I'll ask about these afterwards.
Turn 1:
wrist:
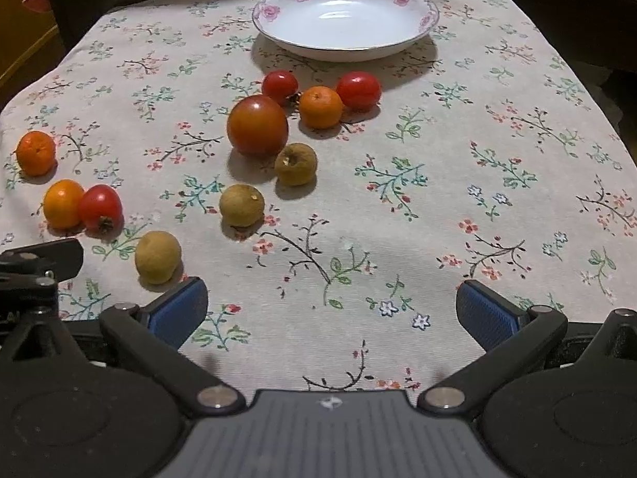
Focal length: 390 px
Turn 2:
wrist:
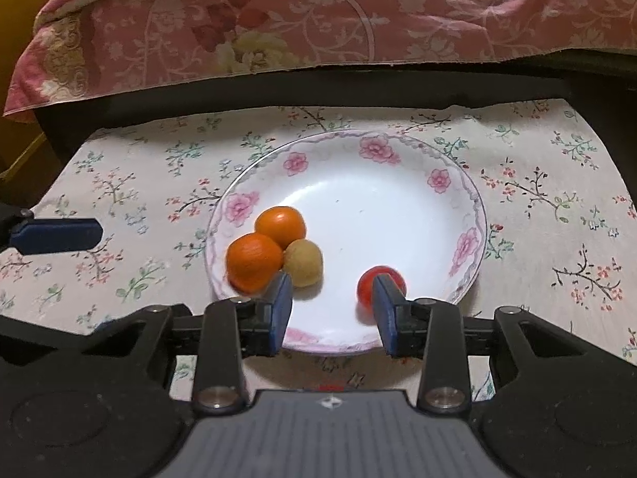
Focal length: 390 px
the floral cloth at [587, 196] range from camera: 26 centimetres
